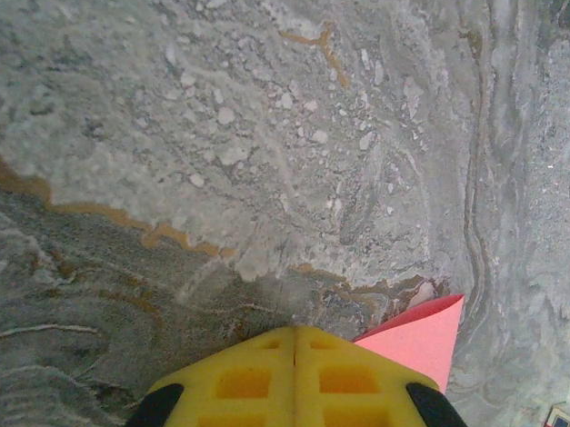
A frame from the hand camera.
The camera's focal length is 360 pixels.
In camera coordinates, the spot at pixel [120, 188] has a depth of 6.1 cm.
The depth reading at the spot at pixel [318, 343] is 8.0 cm.
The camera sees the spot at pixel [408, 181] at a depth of 10.8 cm.
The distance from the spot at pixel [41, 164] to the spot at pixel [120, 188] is 1.2 cm.
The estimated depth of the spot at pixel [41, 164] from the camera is 5.3 cm.
